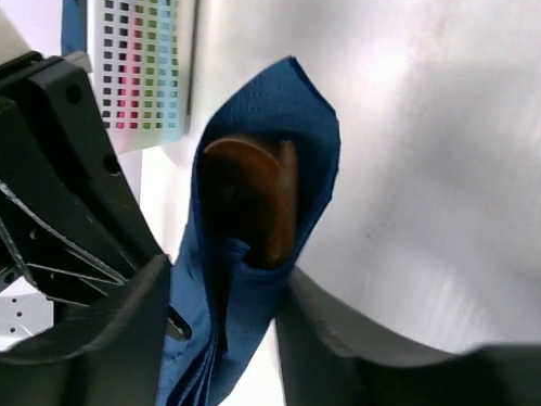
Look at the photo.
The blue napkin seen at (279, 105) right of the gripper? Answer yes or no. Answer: yes
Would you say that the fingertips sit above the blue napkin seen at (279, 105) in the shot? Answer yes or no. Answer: no
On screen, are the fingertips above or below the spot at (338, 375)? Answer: above
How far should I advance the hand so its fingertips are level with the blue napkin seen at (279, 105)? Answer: 0.5 in
